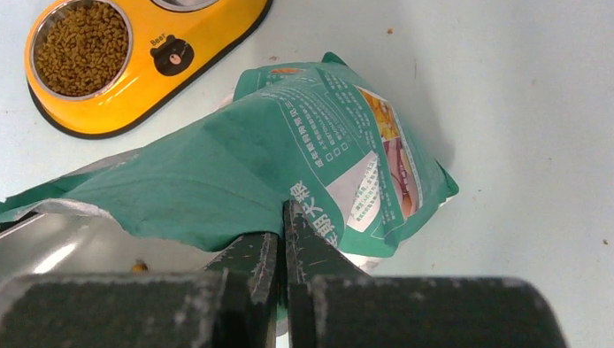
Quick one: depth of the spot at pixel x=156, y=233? Somewhere near 11.7 cm.
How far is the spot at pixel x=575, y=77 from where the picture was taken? I'd estimate 46.7 cm.
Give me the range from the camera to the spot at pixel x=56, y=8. I'd say 46.4 cm.
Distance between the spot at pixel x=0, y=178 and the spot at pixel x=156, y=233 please Around 52.3 cm.
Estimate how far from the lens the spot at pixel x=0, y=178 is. Looks like 48.7 cm.
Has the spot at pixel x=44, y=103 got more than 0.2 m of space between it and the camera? yes
